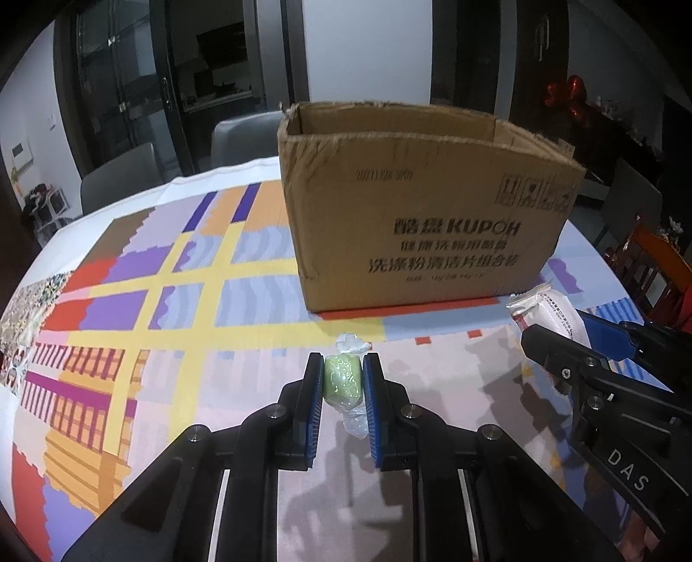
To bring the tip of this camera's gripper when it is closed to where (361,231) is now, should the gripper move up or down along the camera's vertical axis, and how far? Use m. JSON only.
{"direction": "up", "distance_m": 0.075}

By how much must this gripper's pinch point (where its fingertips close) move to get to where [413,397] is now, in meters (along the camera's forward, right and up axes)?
(0.050, 0.052, -0.041)

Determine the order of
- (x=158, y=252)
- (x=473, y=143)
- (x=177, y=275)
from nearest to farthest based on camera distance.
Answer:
(x=473, y=143), (x=177, y=275), (x=158, y=252)

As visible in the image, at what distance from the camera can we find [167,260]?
1.002ft

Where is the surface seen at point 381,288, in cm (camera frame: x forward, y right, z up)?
(21.2, 3.1, 0.5)

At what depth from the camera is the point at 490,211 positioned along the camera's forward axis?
157 mm

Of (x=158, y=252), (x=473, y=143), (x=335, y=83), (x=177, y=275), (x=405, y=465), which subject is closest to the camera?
(x=405, y=465)

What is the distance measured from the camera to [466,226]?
0.168 m

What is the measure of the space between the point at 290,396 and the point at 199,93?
3.970m

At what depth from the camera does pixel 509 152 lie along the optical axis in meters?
0.123

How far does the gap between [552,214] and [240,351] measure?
0.935ft

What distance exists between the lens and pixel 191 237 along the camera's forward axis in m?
0.337

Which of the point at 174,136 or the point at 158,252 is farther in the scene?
the point at 174,136

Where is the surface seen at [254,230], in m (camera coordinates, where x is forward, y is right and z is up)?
(0.332, -0.116, 0.084)

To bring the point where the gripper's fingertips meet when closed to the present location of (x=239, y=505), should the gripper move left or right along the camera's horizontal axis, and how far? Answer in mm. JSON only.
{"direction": "left", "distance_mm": 21}

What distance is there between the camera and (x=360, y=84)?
962 millimetres

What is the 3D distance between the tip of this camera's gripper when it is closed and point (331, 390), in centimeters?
2.0

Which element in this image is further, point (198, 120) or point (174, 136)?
point (198, 120)

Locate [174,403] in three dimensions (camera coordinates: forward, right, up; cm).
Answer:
(17.8, -14.1, -9.2)

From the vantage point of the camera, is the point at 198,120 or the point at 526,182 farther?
the point at 198,120

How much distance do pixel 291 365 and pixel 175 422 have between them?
112 millimetres

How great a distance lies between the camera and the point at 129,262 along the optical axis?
12.30 inches

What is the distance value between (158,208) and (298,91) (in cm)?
95.4

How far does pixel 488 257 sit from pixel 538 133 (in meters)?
2.681

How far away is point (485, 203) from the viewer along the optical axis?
15.2 centimetres

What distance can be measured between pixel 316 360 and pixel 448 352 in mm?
134

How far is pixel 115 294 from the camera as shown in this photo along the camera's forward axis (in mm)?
268
